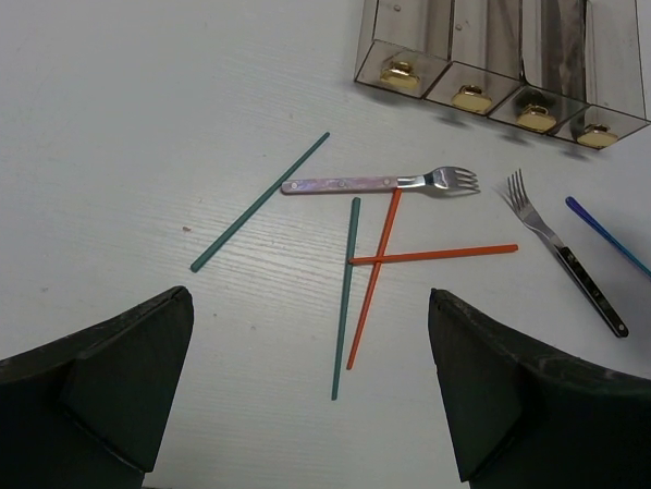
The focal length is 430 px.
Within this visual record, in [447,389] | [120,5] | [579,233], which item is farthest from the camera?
[579,233]

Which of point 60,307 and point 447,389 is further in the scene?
point 60,307

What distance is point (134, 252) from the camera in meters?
0.362

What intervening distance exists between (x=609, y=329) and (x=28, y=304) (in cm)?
55.7

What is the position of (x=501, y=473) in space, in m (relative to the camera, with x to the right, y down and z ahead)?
(0.037, 0.047, 0.087)

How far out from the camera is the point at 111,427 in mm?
94

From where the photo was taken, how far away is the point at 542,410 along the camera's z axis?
0.071m

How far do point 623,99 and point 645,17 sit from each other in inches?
7.09

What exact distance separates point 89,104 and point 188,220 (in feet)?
0.460

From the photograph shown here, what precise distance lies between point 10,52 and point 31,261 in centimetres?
19.4

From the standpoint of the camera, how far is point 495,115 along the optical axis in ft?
1.541

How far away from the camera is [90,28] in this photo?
401 mm

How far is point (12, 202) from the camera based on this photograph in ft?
1.147

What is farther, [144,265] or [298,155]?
[298,155]

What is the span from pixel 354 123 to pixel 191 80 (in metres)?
0.166

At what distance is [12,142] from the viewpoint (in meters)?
0.361

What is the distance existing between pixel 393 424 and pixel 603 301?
26.8 centimetres

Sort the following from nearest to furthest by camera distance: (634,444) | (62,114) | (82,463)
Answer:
(634,444)
(82,463)
(62,114)

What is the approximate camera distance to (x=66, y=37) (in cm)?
39.4

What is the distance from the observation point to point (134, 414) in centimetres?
10.4

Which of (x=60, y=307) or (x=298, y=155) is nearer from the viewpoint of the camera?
(x=60, y=307)

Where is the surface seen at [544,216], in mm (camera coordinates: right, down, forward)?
(243, -31, 472)

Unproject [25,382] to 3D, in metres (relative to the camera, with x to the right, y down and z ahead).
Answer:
(-0.048, 0.022, 0.067)
